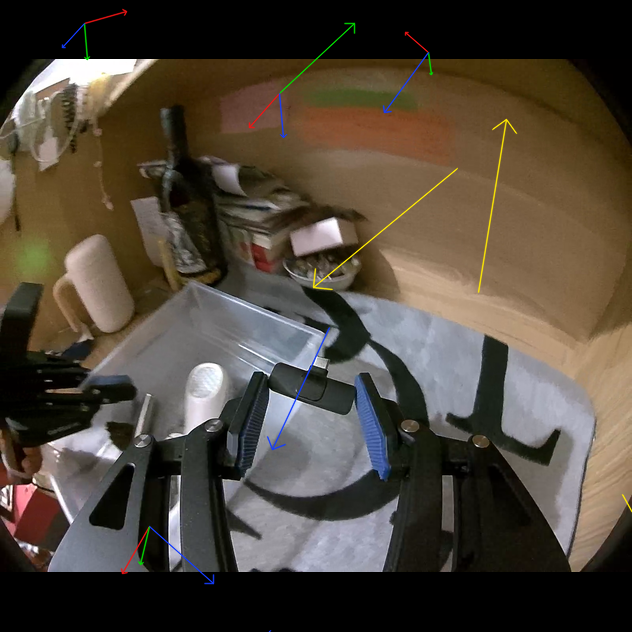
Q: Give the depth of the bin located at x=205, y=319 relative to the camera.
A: 0.274 meters.
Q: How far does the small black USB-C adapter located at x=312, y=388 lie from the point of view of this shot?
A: 0.120 meters.
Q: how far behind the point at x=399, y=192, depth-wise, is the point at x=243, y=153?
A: 0.070 meters.
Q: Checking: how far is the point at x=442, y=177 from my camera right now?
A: 0.231 meters.
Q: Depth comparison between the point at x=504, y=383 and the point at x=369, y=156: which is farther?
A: The point at x=369, y=156.
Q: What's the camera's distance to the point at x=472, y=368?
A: 0.238 meters.
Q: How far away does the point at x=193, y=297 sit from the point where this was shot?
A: 0.248 meters.
